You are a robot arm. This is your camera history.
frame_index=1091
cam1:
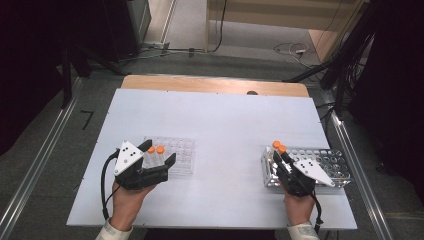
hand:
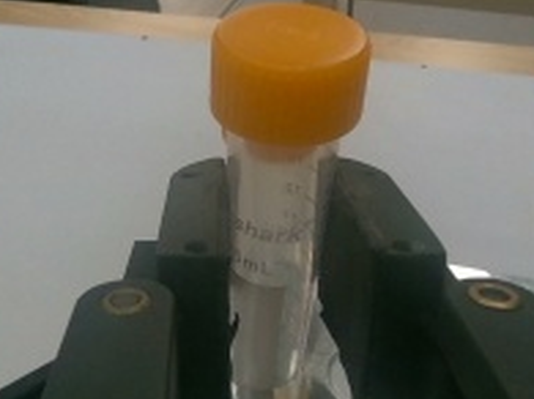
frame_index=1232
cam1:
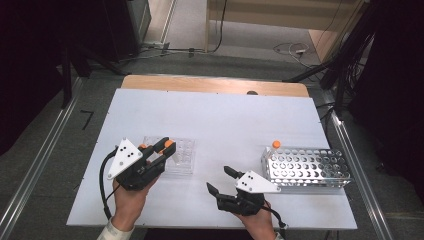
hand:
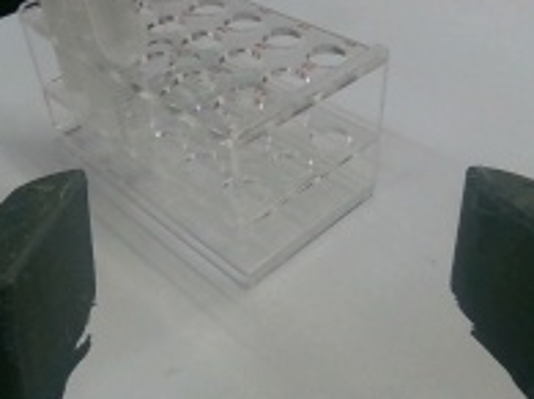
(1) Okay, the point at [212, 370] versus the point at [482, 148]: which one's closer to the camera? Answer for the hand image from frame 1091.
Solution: the point at [212, 370]
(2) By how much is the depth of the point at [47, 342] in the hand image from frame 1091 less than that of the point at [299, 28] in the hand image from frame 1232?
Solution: 3.4 centimeters
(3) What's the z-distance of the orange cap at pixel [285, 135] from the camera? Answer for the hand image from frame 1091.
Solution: 7.4 centimeters
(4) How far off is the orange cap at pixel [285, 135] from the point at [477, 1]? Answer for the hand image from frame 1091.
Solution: 154.8 centimeters
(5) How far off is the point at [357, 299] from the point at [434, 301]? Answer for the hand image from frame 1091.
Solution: 1.0 centimeters
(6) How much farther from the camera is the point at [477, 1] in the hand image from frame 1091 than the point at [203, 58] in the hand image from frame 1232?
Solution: 122.6 centimeters
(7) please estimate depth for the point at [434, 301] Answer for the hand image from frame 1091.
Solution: 7.8 centimeters
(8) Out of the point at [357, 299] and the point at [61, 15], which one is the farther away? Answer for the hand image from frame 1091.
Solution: the point at [61, 15]
